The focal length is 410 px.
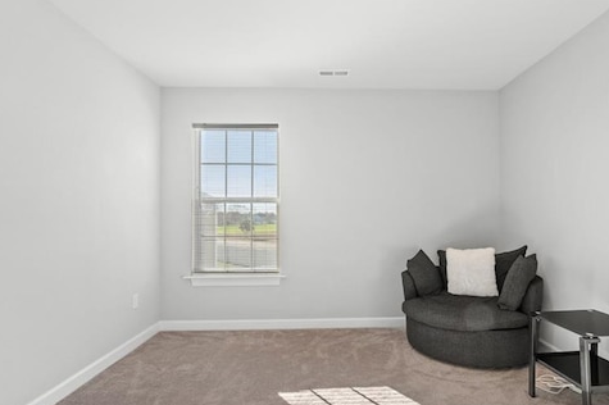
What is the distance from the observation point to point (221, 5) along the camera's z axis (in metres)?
2.77

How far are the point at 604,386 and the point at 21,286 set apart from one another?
3.32m

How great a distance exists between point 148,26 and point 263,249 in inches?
92.6

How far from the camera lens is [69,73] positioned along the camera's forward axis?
9.88 feet

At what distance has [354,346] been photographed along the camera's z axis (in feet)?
12.3

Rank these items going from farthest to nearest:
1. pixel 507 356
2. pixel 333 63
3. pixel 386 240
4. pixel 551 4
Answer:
pixel 386 240, pixel 333 63, pixel 507 356, pixel 551 4

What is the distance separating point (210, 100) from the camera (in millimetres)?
4524

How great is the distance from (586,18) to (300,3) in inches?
77.6

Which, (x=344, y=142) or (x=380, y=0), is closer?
(x=380, y=0)

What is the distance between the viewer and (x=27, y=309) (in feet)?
8.45

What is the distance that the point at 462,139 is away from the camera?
4.40 metres

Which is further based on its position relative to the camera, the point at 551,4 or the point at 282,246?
the point at 282,246

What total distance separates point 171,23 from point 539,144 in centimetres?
316

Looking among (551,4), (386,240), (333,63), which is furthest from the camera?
(386,240)

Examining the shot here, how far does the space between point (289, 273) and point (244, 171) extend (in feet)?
3.98

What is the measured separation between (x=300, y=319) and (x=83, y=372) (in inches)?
80.2

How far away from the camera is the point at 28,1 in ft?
8.66

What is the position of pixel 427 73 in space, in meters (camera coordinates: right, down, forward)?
(1.20, -1.24, 3.91)

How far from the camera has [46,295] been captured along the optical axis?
2746 millimetres

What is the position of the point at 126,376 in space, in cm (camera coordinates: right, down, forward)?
(-134, 132, 321)

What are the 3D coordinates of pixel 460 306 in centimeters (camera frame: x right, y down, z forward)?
(131, 87, 330)

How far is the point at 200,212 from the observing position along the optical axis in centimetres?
454

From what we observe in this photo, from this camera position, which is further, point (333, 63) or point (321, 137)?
point (321, 137)
